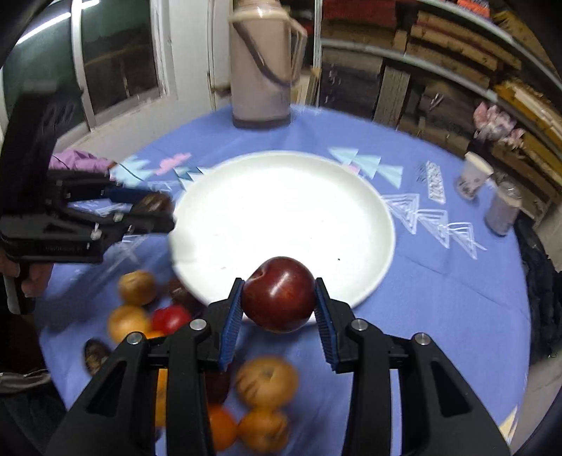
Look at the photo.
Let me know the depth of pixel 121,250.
It's 23.7 cm away.
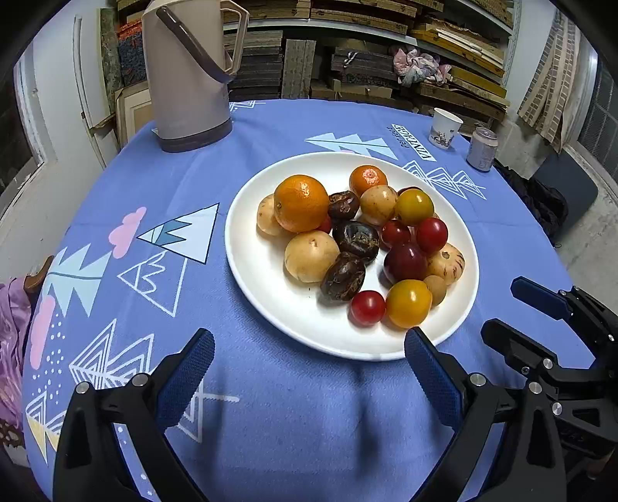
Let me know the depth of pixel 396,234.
It's 21.8 cm away.
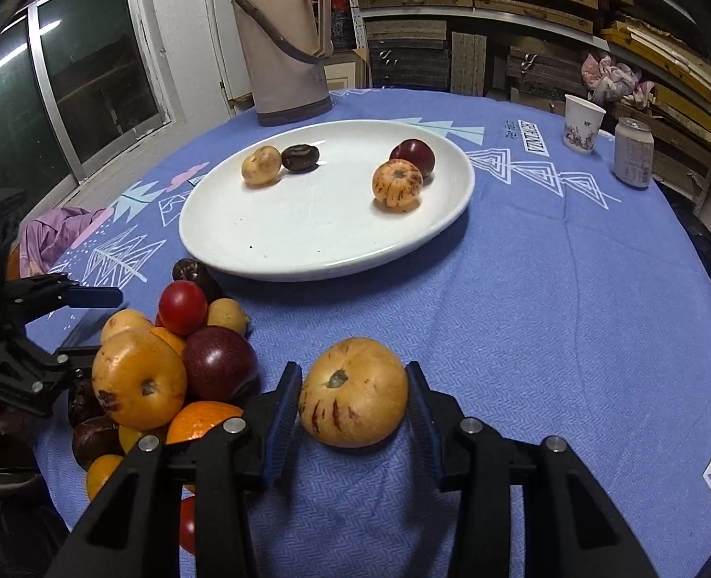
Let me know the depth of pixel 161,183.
It's 38.7 cm away.
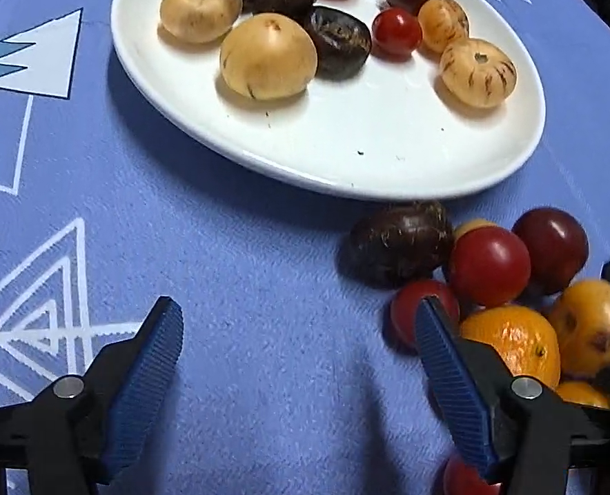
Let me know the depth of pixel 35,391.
It's 12.6 cm away.
